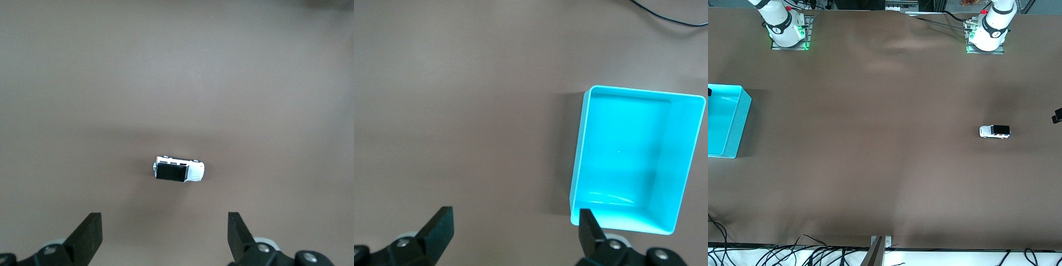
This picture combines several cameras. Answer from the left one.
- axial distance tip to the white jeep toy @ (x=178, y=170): 33 cm.
